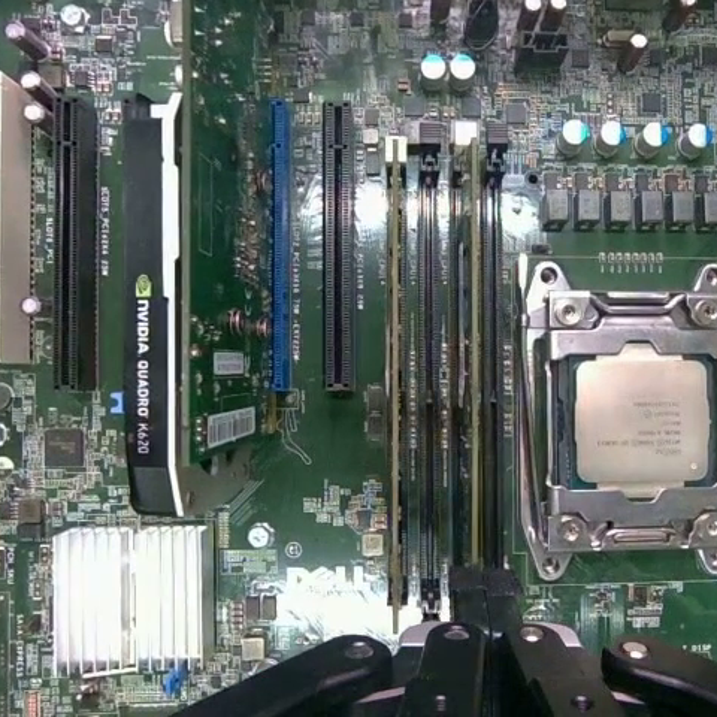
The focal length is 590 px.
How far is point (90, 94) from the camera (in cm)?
18.7
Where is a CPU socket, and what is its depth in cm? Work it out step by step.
Pixel: (637, 456)
Edges: (637, 292), (637, 548)
Span in pixels = 548 - 292 = 256 px
Physical span: about 8.3 cm
Depth = focal length * physical span / span in pixels = 590 * 8.3 / 256 = 19.1 cm
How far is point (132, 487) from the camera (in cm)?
12.1
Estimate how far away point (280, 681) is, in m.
0.092
